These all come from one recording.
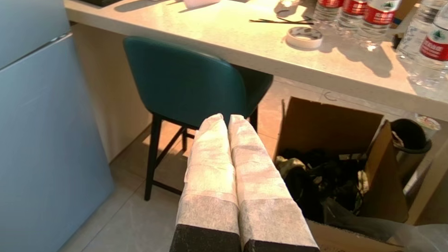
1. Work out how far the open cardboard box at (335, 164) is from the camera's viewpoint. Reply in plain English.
1.313 m.
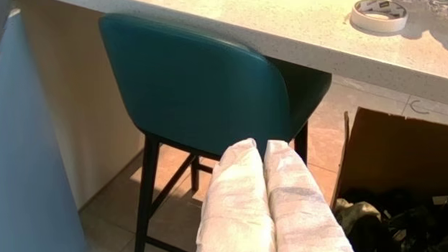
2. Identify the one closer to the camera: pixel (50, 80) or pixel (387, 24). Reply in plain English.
Pixel (387, 24), by the look of it.
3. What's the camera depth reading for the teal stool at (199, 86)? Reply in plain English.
The camera is 0.807 m from the teal stool at (199, 86).
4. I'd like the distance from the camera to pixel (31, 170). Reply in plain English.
Somewhere near 1.033 m.
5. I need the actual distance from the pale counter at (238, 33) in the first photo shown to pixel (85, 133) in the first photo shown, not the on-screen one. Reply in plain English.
0.635 m or so.
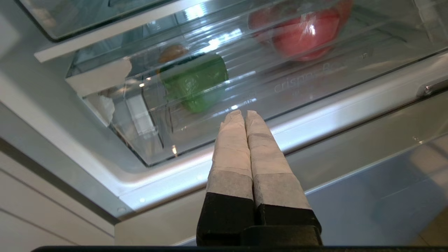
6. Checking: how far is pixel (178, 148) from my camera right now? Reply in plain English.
I'd say 0.300 m.
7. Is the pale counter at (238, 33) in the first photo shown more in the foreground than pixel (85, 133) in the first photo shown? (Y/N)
Y
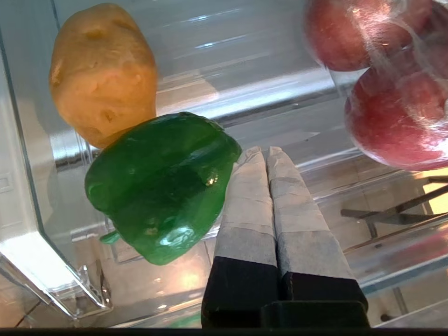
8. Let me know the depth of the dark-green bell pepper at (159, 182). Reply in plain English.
Roughly 0.157 m from the viewpoint.
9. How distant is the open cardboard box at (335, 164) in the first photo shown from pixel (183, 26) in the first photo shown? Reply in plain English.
Roughly 0.880 m in a straight line.
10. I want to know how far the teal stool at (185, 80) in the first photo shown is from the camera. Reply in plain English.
0.793 m, roughly.
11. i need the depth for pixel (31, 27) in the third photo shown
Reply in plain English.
Estimated at 0.167 m.
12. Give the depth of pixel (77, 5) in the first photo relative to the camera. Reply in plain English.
About 0.873 m from the camera.
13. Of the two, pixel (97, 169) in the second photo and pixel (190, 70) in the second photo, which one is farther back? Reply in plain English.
Pixel (97, 169) in the second photo is further.
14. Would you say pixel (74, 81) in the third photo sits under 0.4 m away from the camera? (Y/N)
Y
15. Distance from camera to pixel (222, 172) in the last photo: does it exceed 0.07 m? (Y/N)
Y
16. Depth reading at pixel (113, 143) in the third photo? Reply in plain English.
0.255 m from the camera.
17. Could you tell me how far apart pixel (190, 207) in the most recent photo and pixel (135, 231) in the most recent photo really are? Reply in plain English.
Straight line: 0.030 m.
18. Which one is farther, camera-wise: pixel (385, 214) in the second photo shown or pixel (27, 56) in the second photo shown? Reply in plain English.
Pixel (385, 214) in the second photo shown is the more distant one.
